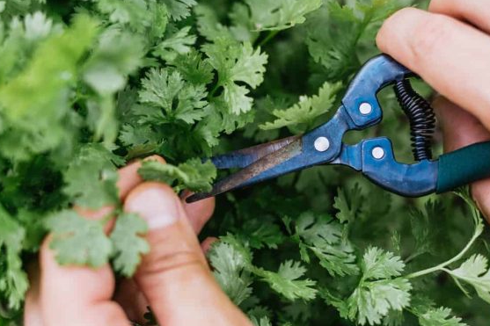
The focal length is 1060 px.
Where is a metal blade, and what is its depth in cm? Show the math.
Position in the image: (281, 155)
Opposite edges: (186, 199), (350, 127)
Span in pixels = √((350 - 186)² + (199 - 127)²) = 179 px
Real span ≈ 8.4 cm
Depth = focal length · real span / span in pixels = 1060 · 8.4 / 179 = 49.7 cm
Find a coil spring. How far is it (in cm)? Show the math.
Position in the image: (417, 119)
Opposite edges: (405, 78), (429, 158)
Span in pixels = √((429 - 405)² + (158 - 78)²) = 84 px
Real span ≈ 4.0 cm
Depth = focal length · real span / span in pixels = 1060 · 4.0 / 84 = 50.5 cm
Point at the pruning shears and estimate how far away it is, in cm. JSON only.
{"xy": [369, 149], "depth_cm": 50.0}
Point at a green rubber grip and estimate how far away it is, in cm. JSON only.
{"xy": [473, 165], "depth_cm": 48.6}
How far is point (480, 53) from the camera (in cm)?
45.7
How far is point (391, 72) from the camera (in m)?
0.496
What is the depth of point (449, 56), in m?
0.464
